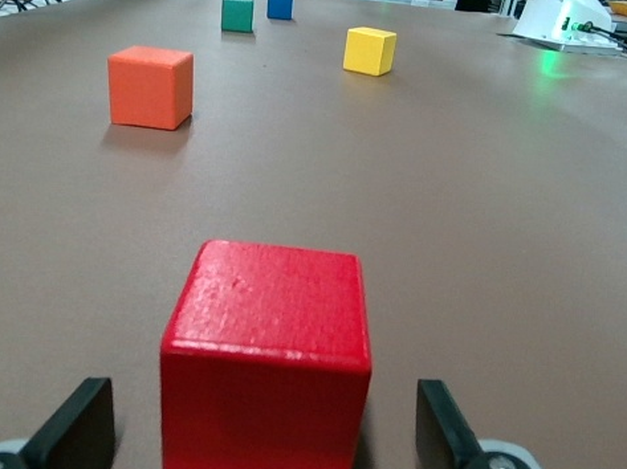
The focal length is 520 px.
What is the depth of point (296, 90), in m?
0.527
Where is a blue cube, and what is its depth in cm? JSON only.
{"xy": [281, 0], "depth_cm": 102.4}
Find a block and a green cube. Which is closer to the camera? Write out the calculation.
Block: pixel (265, 350), depth ≈ 12.0 cm
Green cube: pixel (236, 16), depth ≈ 82.2 cm
Comparison: 12.0 < 82.2
Closer: block
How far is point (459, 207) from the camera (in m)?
0.312
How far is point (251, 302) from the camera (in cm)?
13.4
